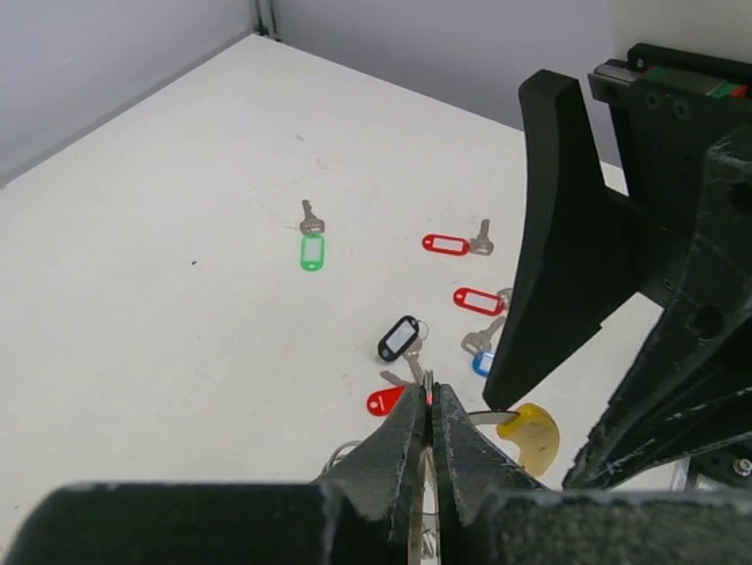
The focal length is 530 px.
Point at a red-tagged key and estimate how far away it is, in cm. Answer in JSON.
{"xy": [442, 243], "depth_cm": 54.3}
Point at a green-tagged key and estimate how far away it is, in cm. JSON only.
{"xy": [313, 242], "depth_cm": 53.0}
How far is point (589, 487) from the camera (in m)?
0.17
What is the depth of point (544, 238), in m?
0.18
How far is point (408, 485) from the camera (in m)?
0.08
